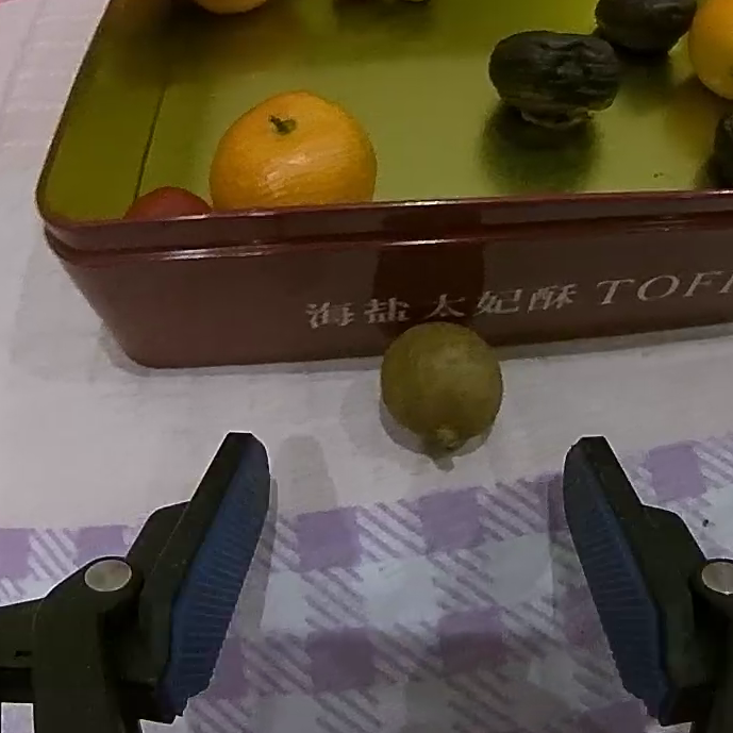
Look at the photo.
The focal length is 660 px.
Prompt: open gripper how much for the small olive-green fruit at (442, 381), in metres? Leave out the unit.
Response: 0.025

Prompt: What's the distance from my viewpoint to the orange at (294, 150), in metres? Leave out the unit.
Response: 0.145

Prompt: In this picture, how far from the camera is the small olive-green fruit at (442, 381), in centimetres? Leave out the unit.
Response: 12.6

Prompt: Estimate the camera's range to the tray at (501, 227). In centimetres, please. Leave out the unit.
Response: 11.6

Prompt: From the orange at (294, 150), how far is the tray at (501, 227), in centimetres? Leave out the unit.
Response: 5.5

